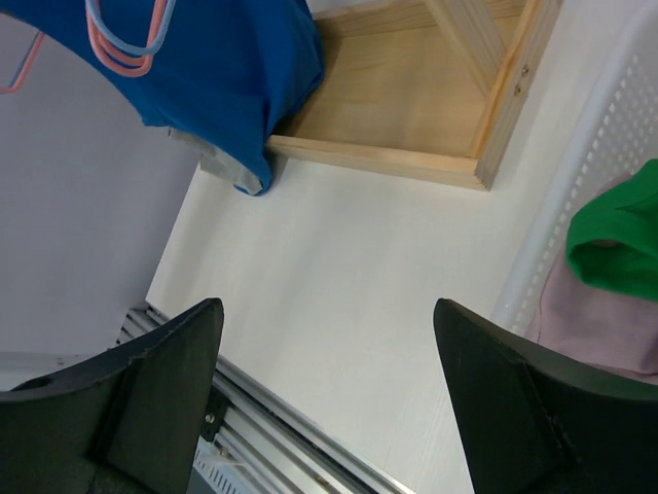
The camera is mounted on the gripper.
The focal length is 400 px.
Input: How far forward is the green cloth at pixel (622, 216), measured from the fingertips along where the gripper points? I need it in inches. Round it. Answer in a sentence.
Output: Moving straight along its axis, the tool tip reaches the level of the green cloth at pixel (622, 216) after 4 inches.
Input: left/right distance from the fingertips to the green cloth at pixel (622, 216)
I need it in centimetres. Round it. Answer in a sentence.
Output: Compared with the fingertips, the green cloth at pixel (622, 216) sits off to the side by 20 centimetres to the right.
